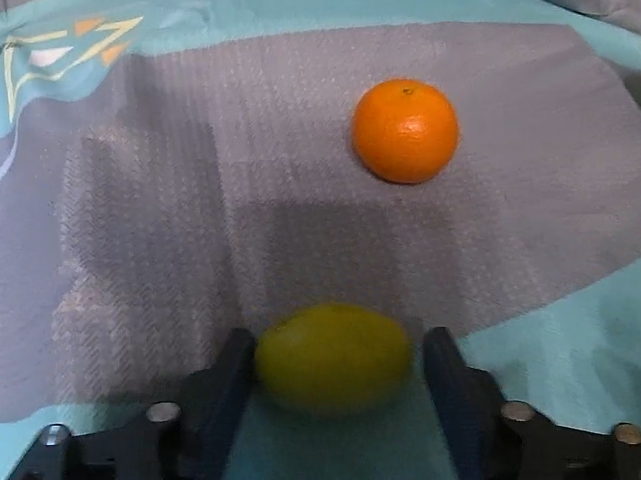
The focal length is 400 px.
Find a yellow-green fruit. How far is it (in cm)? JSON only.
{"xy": [336, 360], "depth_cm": 9.8}
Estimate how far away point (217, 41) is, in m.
0.178
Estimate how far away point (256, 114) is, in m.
0.176
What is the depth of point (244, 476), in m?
0.103
